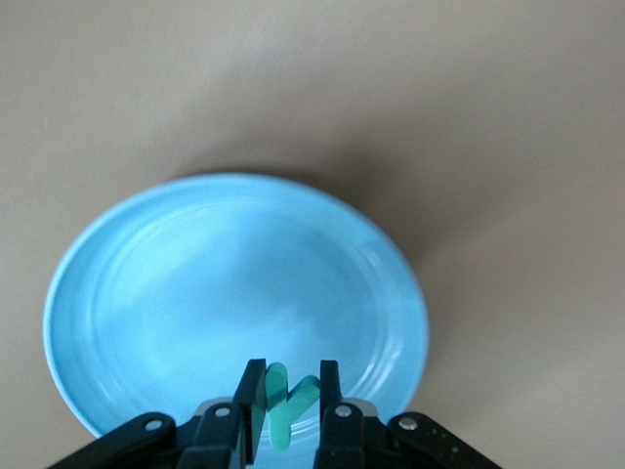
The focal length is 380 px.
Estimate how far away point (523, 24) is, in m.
0.171
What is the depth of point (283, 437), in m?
0.150
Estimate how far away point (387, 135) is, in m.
0.185
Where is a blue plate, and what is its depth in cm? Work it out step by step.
Location: (213, 273)
Edges: (45, 310), (420, 291)
Apparent span = sqrt((420 - 45)**2 + (310 - 291)**2) = 375 px
True span ~ 18.3 cm
Distance = focal length * true span / apparent span = 380 * 18.3 / 375 = 18.5 cm
